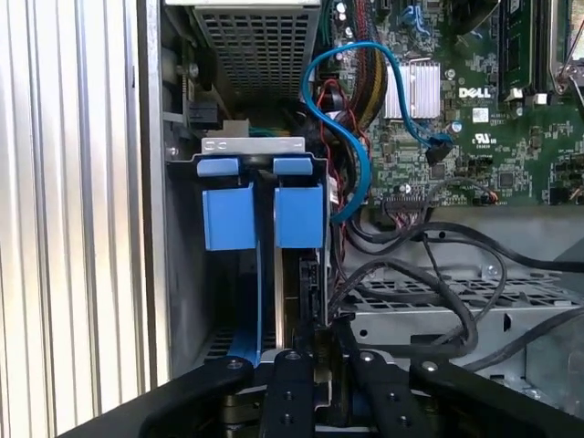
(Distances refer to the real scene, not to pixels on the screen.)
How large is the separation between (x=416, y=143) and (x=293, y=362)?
235 millimetres

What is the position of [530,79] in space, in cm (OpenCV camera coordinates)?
(17.7, -10.7, 26.4)

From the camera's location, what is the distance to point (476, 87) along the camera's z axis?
292 mm

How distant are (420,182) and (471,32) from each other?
0.121 metres

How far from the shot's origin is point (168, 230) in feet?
0.489

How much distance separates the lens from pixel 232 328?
0.829 feet

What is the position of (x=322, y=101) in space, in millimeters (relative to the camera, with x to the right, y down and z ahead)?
(21, -84, 248)

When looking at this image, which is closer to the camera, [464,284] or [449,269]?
[464,284]

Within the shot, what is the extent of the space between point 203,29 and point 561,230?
330 mm

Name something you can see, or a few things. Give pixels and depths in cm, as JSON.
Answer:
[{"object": "disk", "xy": [299, 217], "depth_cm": 15.5}, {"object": "black plug", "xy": [310, 292], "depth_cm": 16.4}]

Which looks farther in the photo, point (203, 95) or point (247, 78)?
point (247, 78)

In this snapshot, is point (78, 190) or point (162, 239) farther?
point (78, 190)

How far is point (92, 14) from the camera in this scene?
29.5 centimetres

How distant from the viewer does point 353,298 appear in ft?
0.812

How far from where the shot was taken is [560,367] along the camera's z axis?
19.2 cm

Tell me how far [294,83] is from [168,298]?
157 millimetres

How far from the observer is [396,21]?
28.6 cm

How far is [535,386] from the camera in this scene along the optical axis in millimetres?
212
